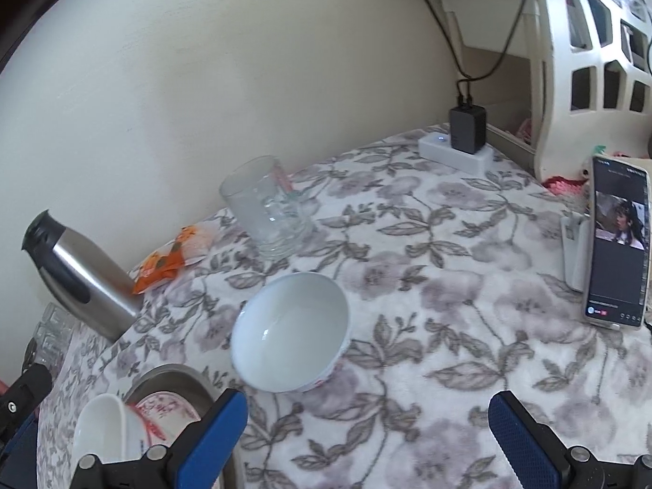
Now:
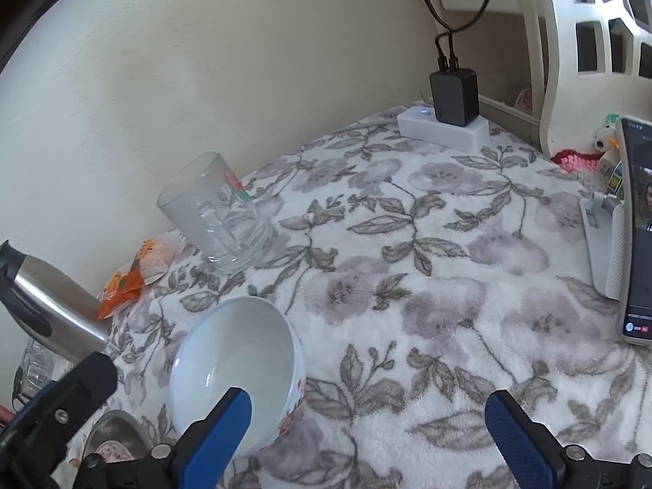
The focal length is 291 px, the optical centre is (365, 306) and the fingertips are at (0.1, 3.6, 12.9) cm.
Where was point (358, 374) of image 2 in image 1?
[387, 335]
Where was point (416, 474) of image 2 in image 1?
[431, 408]
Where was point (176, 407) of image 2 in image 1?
[236, 357]
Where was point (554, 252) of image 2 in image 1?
[536, 255]
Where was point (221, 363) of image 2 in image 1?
[277, 324]
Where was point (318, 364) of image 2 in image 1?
[355, 328]
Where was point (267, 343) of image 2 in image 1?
[324, 308]
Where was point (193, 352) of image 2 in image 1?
[254, 313]
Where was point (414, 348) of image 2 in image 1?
[429, 318]
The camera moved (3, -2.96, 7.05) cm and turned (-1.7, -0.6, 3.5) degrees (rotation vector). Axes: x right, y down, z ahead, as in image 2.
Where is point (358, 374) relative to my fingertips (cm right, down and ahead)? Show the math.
In image 1: (387, 335)
Lens distortion: small
With the camera's turn undone = (387, 335) rotated by (1.7, 0.6, -3.5) degrees = (391, 325)
Disparity in y = 325 − 374 = -49 px
Pixels from centre = 325 − 306 = 19 px
Depth = (focal length × move down − pixels from centre × move ahead) / disparity = (291 × (-2.96) − 19 × 7.05) / (-49) = (-861.36 − 133.95) / (-49) = -995.31 / (-49) = 20.3 cm
Right of the camera = (x − centre x) × depth / focal length = (358 − 365) × 20.3 / 291 = -0.5 cm
Down from the camera = (y − centre y) × depth / focal length = (374 − 306) × 20.3 / 291 = 4.7 cm
Offset = (right, down, depth) − fingertips = (-0.5, 4.7, 20.3) − (0.1, 3.6, 12.9) = (-0.6, 1.1, 7.4) cm
Between the fingers? no
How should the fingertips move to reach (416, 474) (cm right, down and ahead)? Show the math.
In image 1: (431, 408)
Lens distortion: too large to triangulate
Depth by eye ≈ 15.5 cm
Right of the camera ≈ 3.1 cm
Down from the camera ≈ 10.3 cm
Offset = (right, down, depth) − fingertips = (3.1, 10.3, 15.5) − (0.1, 3.6, 12.9) = (3.0, 6.7, 2.6) cm
Between the fingers? no
